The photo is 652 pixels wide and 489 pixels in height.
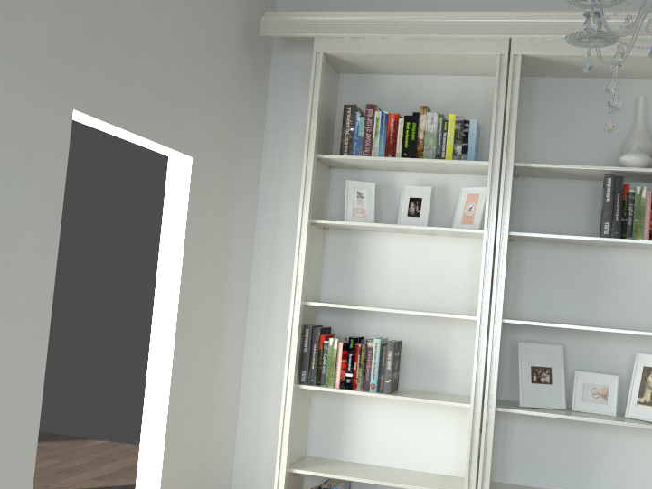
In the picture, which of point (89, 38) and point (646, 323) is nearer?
point (89, 38)

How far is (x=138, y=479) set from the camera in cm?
361

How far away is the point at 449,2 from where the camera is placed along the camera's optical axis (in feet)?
13.8

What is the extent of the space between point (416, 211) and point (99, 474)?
130 inches

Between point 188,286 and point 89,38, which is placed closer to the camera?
point 89,38

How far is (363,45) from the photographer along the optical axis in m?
3.93

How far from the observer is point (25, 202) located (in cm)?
260

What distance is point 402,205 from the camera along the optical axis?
13.4 ft

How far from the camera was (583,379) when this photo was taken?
12.3 ft

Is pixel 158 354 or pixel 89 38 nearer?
pixel 89 38

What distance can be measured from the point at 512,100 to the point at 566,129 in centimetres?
45

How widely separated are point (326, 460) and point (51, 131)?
2.28 meters

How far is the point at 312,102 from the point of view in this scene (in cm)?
399

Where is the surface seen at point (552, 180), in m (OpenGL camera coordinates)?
(1.14, 0.32, -3.98)

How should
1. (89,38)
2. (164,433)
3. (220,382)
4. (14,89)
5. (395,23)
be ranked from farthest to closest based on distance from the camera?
(220,382), (395,23), (164,433), (89,38), (14,89)

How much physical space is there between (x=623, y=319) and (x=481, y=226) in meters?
0.83

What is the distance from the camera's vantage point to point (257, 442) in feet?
14.2

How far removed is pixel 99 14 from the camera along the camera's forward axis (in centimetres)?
291

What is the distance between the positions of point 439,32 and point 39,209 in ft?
6.75

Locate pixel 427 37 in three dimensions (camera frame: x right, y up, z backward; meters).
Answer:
(0.49, 0.99, -3.83)

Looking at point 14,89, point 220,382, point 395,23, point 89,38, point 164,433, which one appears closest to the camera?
point 14,89

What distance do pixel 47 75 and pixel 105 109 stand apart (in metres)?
0.34

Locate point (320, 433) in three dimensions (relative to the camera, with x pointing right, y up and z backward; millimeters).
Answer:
(-27, -995, -4228)
